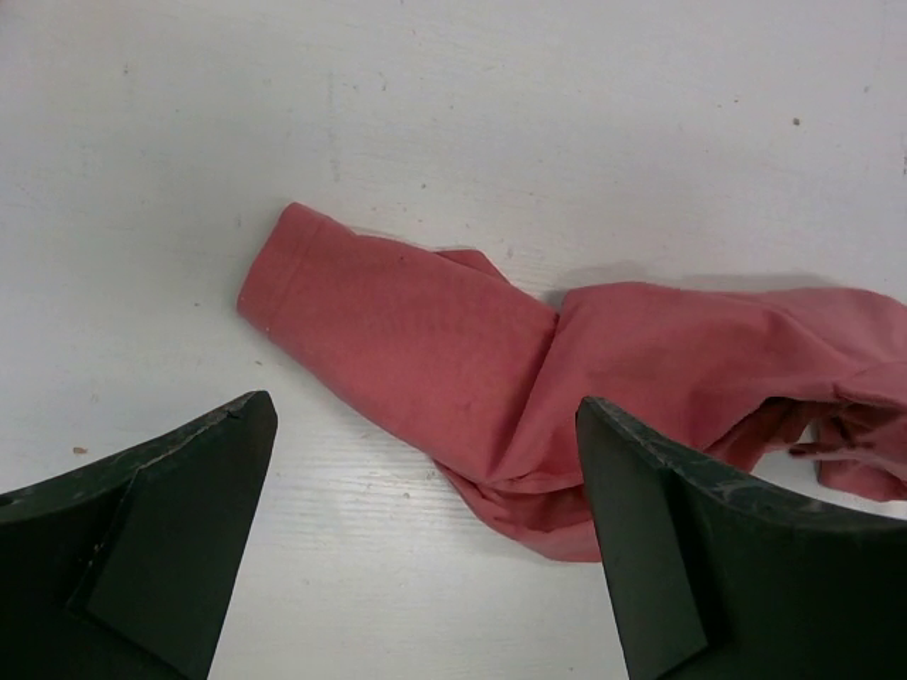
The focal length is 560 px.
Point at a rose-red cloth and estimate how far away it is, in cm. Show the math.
Location: (420, 336)
Edges: (548, 556), (589, 288)
Size in the image = sqrt((589 - 548)^2 + (556 - 288)^2) = 271 px
Physical size ≈ 16.9 cm
Depth = focal length * physical size / size in the image = 560 * 16.9 / 271 = 34.9 cm
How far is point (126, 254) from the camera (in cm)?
30.6
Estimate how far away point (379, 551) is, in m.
0.35
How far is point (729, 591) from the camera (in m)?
0.07
